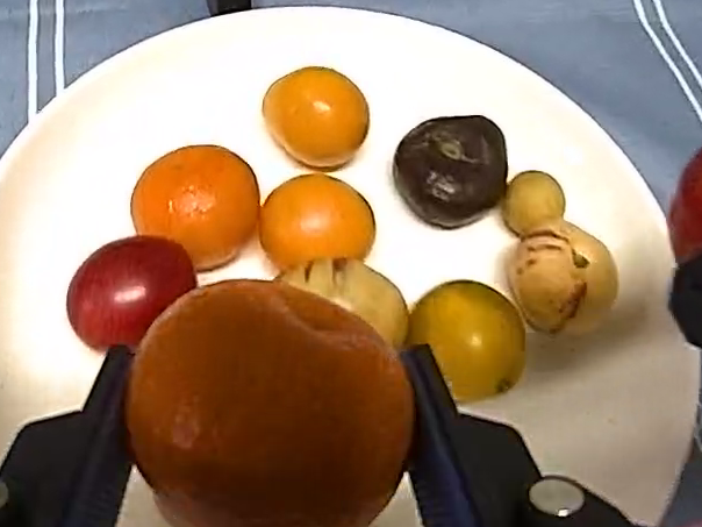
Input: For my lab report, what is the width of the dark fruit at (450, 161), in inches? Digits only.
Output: 1.7
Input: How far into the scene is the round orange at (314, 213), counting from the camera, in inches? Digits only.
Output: 9.1
